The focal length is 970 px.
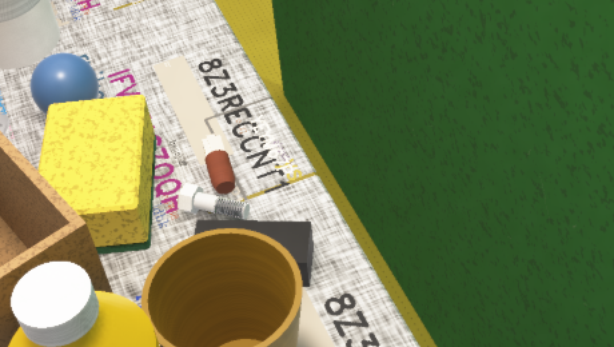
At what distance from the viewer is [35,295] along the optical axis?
358 millimetres

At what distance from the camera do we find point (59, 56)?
60.4cm

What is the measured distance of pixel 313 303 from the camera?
515mm

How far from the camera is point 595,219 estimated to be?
2.670 feet

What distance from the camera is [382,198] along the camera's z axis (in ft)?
4.574

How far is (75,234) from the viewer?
406 mm

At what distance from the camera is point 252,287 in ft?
1.551

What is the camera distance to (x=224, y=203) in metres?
0.553

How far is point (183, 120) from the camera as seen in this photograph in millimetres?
618
